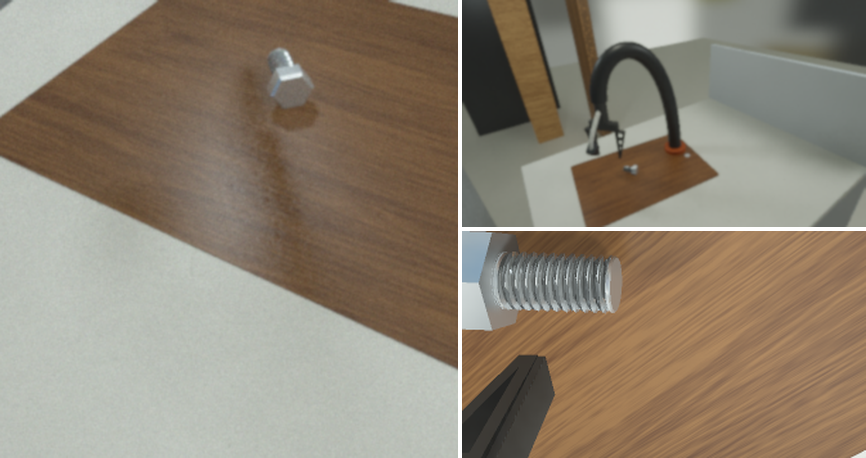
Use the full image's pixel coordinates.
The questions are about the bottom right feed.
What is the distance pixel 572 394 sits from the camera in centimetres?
23.8

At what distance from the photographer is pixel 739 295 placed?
195 mm

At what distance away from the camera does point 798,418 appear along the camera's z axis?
0.765ft

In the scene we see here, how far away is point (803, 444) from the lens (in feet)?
0.80

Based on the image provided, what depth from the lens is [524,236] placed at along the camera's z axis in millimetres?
190

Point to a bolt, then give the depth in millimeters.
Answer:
(518,281), 175 millimeters

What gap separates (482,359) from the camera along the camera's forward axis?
231 millimetres
